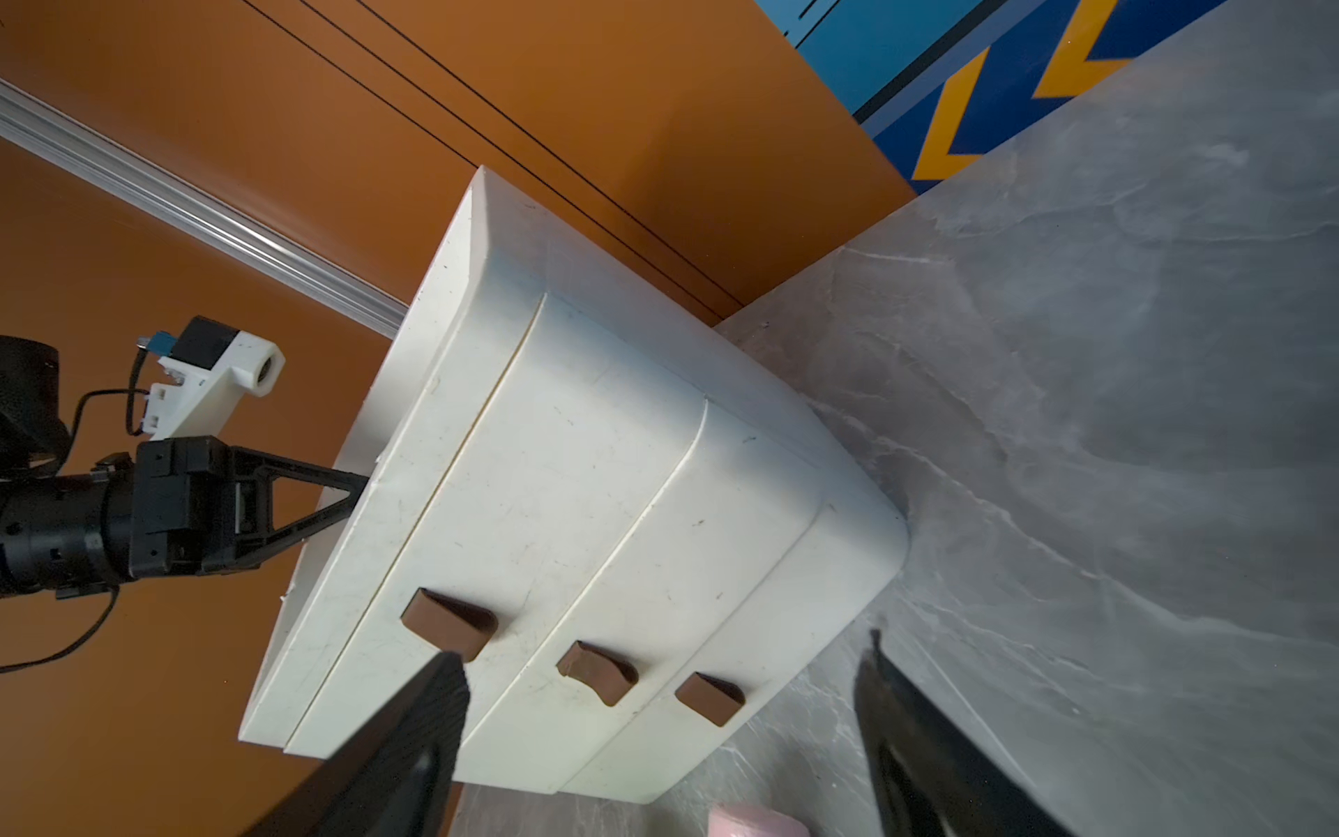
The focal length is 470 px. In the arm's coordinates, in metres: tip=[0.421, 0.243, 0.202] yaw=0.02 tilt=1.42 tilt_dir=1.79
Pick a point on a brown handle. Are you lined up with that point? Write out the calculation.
Brown handle: at (588, 664)
Going straight down, the gripper lands at: (1074, 819)
Offset right in the picture ≈ -0.130 m
Offset up in the picture ≈ 0.059 m
Picture right, in the arm's axes = (cos(yaw), sin(yaw)) = (cos(0.02), sin(0.02)) = (1.000, 0.020)
Picture up, in the arm's axes = (-sin(yaw), cos(yaw)) = (-0.020, 1.000)
Move = offset right × picture right + offset up × picture up = -0.130 × (1.000, 0.020) + 0.059 × (-0.020, 1.000) = (-0.131, 0.056) m
Target = tip + move = (0.421, 0.243) + (-0.131, 0.056) = (0.290, 0.299) m
Distance to move = √((-0.131)² + 0.056²) = 0.142 m
Lined up (within 0.02 m)? 0.142 ≥ 0.02, so no
